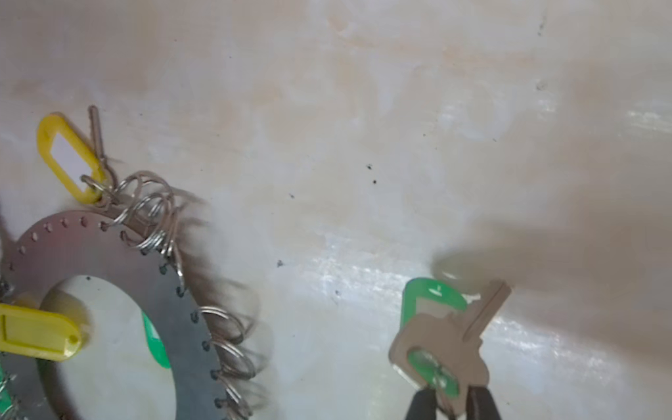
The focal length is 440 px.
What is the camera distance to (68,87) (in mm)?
237

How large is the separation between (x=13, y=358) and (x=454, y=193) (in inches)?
9.41

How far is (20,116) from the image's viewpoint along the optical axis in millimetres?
258

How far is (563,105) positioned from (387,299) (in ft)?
0.292

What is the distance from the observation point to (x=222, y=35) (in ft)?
0.610

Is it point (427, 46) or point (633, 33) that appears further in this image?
point (427, 46)

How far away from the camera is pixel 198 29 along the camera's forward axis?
19.2 centimetres

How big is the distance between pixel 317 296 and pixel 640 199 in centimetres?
12.0

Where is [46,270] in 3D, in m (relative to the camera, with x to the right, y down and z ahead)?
(-0.125, 0.023, 0.246)

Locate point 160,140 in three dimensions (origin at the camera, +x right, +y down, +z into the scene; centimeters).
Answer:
(-7.1, -2.9, 21.2)

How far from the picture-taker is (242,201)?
0.635ft

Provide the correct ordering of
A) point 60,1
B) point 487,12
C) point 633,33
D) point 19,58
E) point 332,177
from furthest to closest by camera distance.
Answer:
point 19,58 > point 60,1 > point 332,177 > point 487,12 > point 633,33

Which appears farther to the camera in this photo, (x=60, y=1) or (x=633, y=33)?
(x=60, y=1)

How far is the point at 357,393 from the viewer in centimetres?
17.9

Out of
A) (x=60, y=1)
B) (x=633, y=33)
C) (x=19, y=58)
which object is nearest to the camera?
(x=633, y=33)

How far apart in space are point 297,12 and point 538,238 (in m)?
0.115

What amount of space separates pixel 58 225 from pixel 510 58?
0.207 meters

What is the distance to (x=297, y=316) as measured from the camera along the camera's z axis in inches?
7.40

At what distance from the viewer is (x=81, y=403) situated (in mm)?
267

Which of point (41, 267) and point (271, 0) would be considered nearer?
point (271, 0)

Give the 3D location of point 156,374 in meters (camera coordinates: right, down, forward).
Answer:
(-0.075, 0.068, 0.235)

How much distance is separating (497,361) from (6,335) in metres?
0.235

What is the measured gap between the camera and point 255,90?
7.15 inches
